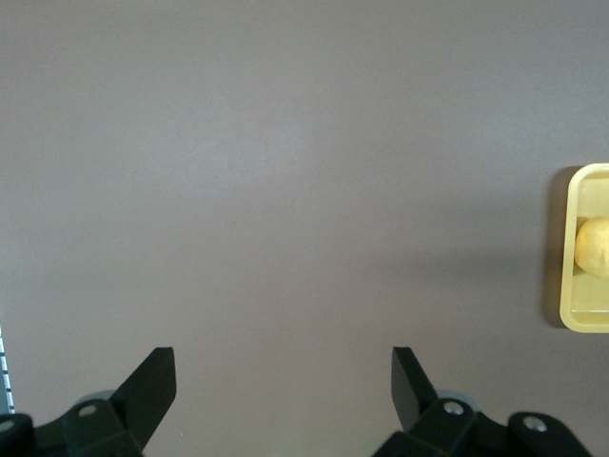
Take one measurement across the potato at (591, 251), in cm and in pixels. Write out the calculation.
Actual size ≈ 8.4 cm
Endpoints: (591, 218), (591, 274)
Size in the image = 274 - 218 = 56 px
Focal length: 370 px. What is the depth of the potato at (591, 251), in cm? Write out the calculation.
Depth = focal length × actual size / size in the image = 370 × 8.4 / 56 = 55.5 cm
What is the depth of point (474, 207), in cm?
58.6
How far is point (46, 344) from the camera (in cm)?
72.7
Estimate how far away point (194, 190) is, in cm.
64.0
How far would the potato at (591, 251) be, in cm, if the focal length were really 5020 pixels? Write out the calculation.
Depth = focal length × actual size / size in the image = 5020 × 8.4 / 56 = 753.0 cm
